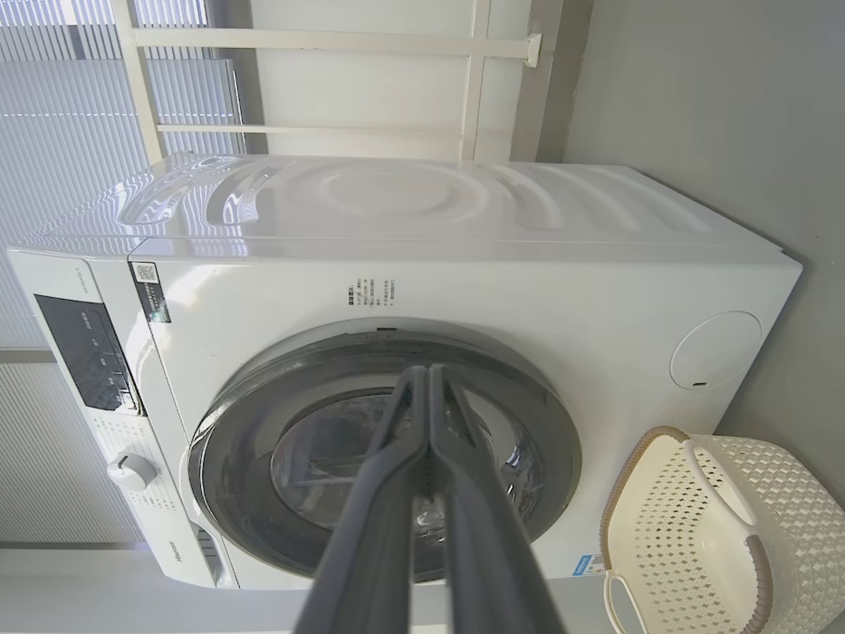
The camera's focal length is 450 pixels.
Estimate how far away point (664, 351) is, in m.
0.484
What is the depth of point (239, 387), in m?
0.420
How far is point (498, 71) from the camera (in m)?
1.067
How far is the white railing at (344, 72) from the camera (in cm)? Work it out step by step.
Physical size ~ 75.6 cm
Endpoints: (127, 72), (483, 72)
Apparent size = 483 - 127 = 356 px
Distance from the camera = focal length * physical size / apparent size = 450 * 75.6 / 356 = 95.6 cm
